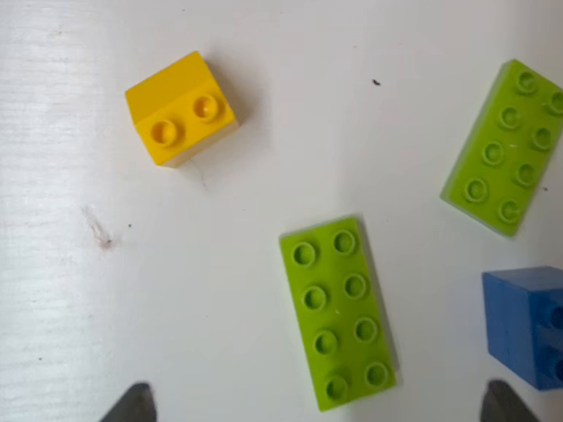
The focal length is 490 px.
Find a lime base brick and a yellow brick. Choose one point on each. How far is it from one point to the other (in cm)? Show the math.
Lime base brick: at (326, 251), depth ~ 19.5 cm
Yellow brick: at (183, 117), depth ~ 18.0 cm
Offset across the image ~ 7.2 cm
Depth offset = 19.5 - 18.0 = 1.5 cm
Distance = sqrt(offset across the image**2 + depth offset**2) = sqrt(7.2**2 + 1.5**2) = 7.4 cm
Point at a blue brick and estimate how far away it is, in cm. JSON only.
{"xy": [550, 313], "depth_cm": 16.5}
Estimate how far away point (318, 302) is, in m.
0.192
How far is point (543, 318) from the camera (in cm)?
16.6
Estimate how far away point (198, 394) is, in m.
0.192
